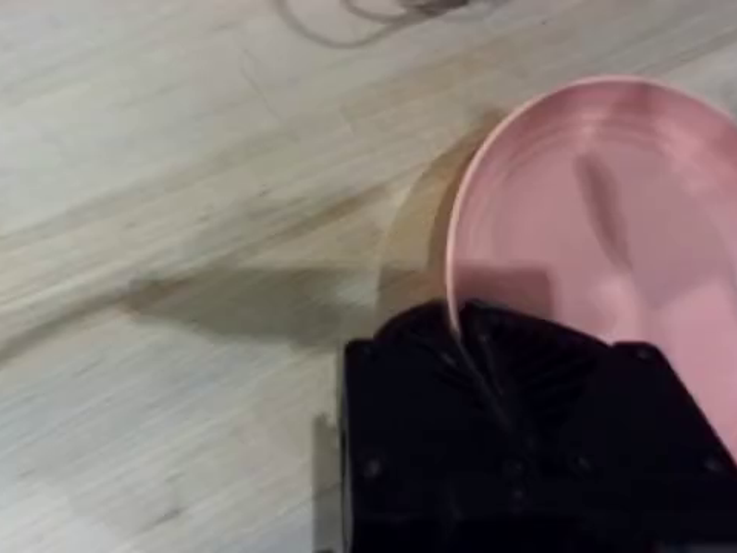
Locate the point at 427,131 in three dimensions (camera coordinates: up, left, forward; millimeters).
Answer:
(62, -25, 240)

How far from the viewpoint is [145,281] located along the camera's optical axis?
0.680 feet

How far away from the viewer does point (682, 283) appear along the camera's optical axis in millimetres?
232

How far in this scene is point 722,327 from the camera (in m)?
0.233

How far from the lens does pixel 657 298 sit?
230 millimetres

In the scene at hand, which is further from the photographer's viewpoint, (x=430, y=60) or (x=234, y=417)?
(x=430, y=60)

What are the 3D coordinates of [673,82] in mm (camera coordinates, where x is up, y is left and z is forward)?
(89, -140, 267)

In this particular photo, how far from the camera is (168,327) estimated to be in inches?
8.13

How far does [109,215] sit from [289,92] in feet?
0.287

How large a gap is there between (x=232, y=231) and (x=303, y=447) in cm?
8.8

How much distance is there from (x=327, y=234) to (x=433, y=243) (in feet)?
0.145

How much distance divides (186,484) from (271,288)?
3.10 inches

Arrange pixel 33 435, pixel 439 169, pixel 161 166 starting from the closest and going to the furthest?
1. pixel 33 435
2. pixel 161 166
3. pixel 439 169

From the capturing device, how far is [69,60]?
21.5cm

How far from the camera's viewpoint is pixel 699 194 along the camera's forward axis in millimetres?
237

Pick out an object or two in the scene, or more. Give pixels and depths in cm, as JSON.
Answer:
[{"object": "table", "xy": [76, 183], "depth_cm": 20.8}, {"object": "salmon-pink plate", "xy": [644, 245], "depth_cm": 23.1}]

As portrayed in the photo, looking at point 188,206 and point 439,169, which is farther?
point 439,169

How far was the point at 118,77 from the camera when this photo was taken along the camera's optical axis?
21.7 cm
